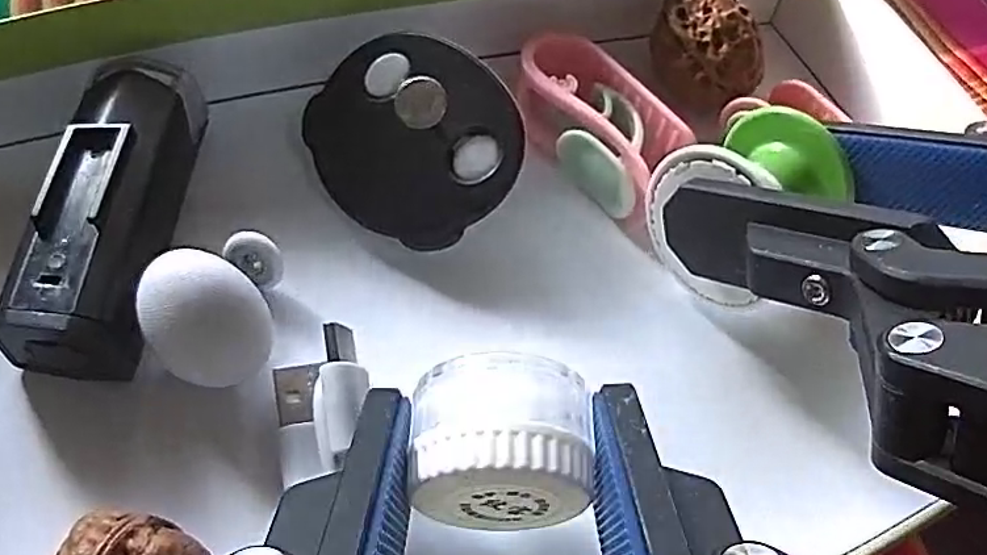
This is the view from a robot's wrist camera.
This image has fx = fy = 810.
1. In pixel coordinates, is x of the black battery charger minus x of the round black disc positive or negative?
negative
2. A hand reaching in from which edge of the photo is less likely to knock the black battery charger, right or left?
right
